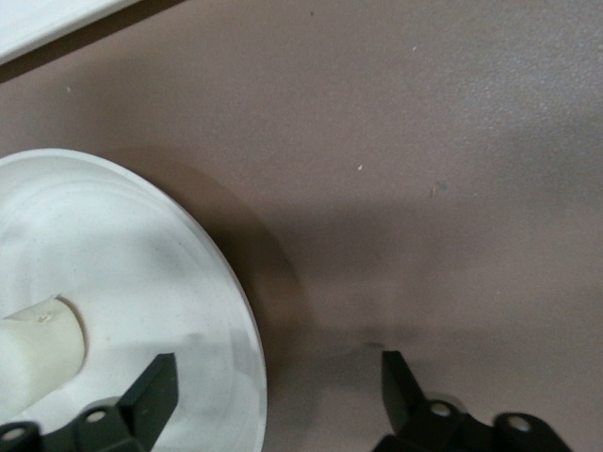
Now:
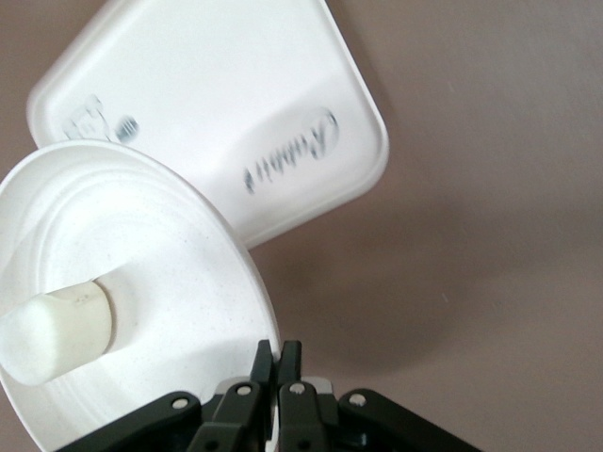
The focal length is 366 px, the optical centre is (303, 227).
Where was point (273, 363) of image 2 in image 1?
on the gripper
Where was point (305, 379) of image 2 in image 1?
on the gripper
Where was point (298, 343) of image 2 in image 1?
on the gripper
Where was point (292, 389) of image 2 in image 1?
on the gripper
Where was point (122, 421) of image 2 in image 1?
on the gripper
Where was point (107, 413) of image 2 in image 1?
out of view
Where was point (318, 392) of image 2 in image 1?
on the gripper
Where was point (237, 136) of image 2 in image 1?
out of view
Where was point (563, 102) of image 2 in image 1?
out of view
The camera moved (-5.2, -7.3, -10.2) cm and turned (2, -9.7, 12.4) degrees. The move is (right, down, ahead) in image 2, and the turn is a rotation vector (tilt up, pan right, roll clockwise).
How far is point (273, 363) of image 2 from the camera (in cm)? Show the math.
Same point in image 1: it moves with the camera, so can't triangulate
Depth by eye ≈ 14.2 cm
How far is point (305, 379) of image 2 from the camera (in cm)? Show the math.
Same point in image 1: it moves with the camera, so can't triangulate
Depth by eye ≈ 13.8 cm
